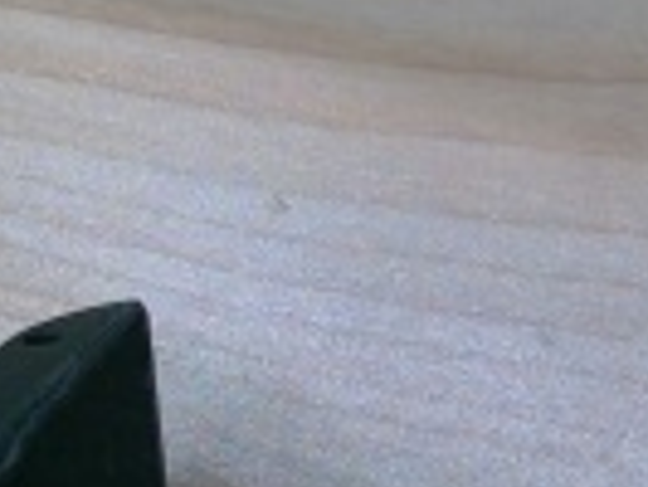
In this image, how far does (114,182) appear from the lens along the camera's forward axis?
4.99 inches

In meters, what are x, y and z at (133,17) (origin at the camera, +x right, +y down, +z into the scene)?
(-0.023, -0.028, 0.140)

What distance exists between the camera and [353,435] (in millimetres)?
106

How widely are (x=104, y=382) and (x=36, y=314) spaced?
0.133ft

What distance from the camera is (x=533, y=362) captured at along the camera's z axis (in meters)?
0.108

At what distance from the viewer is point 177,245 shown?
0.121 m

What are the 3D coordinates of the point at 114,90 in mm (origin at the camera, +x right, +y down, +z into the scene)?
(-24, -18, 134)

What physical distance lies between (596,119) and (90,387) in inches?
2.82

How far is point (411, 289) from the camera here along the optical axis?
0.115 meters

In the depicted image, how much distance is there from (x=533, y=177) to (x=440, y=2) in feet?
0.096

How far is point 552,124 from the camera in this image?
0.124 meters

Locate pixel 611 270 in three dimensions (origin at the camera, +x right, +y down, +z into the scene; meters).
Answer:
(0.031, 0.003, 0.113)

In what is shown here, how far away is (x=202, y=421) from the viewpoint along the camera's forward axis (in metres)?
0.109

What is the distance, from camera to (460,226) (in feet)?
0.388

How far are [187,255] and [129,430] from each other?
0.038 m

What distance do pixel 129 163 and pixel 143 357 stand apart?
1.76 inches

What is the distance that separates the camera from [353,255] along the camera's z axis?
118mm
